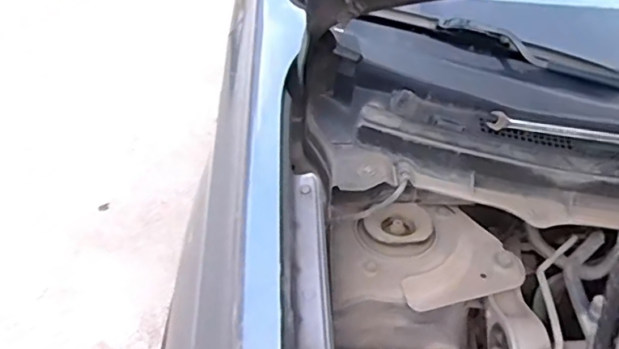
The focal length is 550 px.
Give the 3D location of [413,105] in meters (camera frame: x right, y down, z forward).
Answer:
(0.118, -0.078, 0.627)

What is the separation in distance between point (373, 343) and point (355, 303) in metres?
0.048

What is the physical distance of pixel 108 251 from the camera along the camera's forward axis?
5.381 ft

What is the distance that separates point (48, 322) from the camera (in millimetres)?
1439

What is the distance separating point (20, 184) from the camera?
1.768m

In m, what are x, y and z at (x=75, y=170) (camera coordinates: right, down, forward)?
(-0.755, -0.013, 1.833)

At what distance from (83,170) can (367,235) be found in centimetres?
144.1

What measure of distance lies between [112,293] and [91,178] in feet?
1.475

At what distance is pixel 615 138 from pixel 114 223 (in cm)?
147.5

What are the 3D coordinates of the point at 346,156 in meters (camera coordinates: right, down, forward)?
(0.044, -0.021, 0.650)

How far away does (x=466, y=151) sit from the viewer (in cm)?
58.4

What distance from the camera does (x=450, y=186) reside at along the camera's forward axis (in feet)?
2.043

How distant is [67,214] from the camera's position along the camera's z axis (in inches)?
67.10

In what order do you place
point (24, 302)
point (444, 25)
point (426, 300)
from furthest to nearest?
point (24, 302) > point (444, 25) > point (426, 300)

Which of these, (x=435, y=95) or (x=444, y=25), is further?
(x=444, y=25)

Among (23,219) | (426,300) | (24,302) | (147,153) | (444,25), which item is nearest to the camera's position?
(426,300)

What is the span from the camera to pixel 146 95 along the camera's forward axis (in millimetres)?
2070

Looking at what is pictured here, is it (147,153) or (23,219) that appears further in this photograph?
(147,153)

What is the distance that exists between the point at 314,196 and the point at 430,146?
0.148 m

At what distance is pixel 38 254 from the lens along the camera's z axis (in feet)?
5.164

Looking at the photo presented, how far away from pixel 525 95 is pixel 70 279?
4.307ft

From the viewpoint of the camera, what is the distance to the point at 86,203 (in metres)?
1.738

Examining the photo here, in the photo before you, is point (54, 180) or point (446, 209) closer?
point (446, 209)
